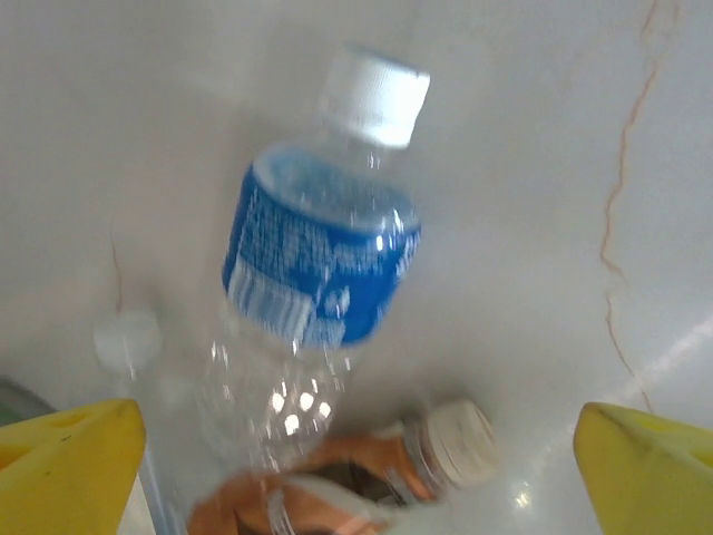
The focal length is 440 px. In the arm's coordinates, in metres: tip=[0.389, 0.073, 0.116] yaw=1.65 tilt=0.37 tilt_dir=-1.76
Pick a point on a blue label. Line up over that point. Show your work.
Blue label: pixel (323, 268)
Going straight down, the gripper lands at: (444, 268)
Offset right in the image ≈ -0.026 m
Offset up in the image ≈ 0.019 m
Image right, in the arm's axes = (cos(yaw), sin(yaw)) = (cos(1.65), sin(1.65)) = (-0.079, 0.997)
Image up, in the arm's axes = (-sin(yaw), cos(yaw)) = (-0.997, -0.079)
Move = offset right × image right + offset up × image up = -0.026 × (-0.079, 0.997) + 0.019 × (-0.997, -0.079) = (-0.017, -0.027) m
Target = tip + move = (0.389, 0.073) + (-0.017, -0.027) = (0.372, 0.046) m
Distance to move = √((-0.017)² + (-0.027)²) = 0.032 m
Lined up already (within 0.02 m)? 0.032 ≥ 0.02, so no
